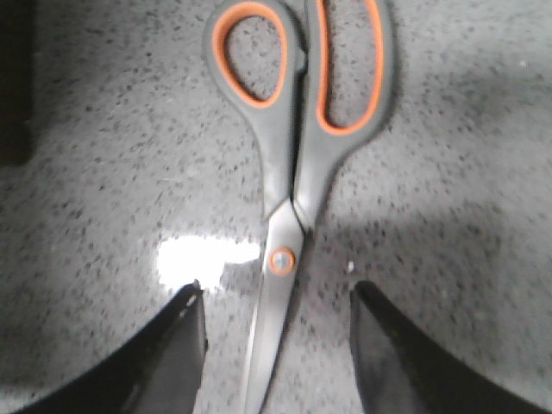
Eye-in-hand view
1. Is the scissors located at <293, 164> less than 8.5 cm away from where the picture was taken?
No
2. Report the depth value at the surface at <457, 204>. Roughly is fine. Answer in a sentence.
From the look of it, the surface at <457, 204> is 17 cm from the camera.
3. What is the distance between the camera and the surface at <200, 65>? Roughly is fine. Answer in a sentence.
The surface at <200, 65> has a depth from the camera of 19 cm.
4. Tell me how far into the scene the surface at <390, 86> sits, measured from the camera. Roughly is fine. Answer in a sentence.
From the lens, the surface at <390, 86> is about 17 cm away.
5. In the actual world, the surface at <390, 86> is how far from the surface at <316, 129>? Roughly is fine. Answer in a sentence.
The surface at <390, 86> and the surface at <316, 129> sit about 3 cm from each other.
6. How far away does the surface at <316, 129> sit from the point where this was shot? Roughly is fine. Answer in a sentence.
The distance from the camera to the surface at <316, 129> is 17 cm.
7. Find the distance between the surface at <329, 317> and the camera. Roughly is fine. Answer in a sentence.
The surface at <329, 317> has a depth from the camera of 18 cm.
